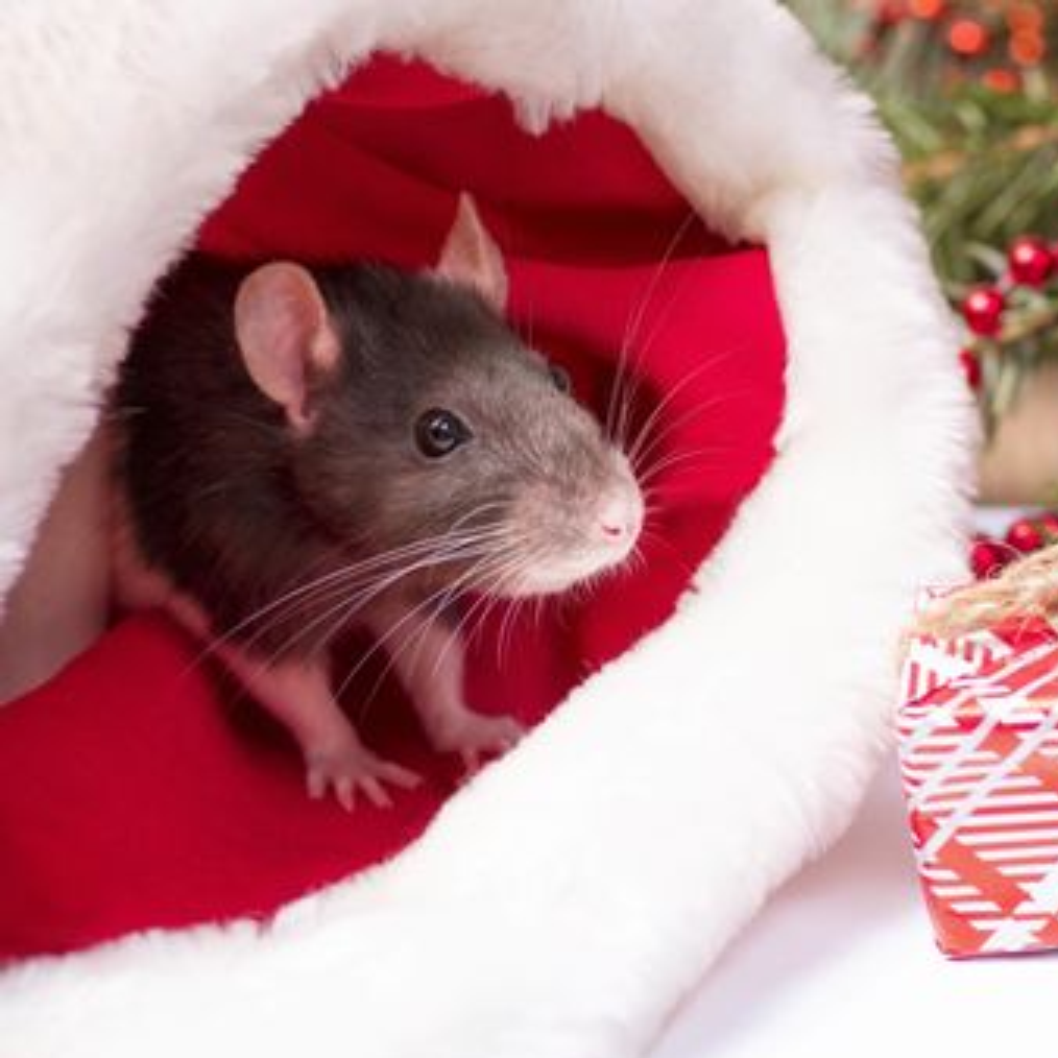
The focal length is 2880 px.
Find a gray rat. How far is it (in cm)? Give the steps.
Position in the image: (355, 483)
Opposite edges: (154, 302), (518, 727)
Size in pixels = √((518 - 154)² + (727 - 302)²) = 560 px
Real size ≈ 8.5 cm
Depth = focal length · real size / size in pixels = 2880 · 8.5 / 560 = 43.7 cm
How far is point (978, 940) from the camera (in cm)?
38.1
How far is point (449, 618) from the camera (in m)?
0.465
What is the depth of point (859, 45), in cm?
64.4
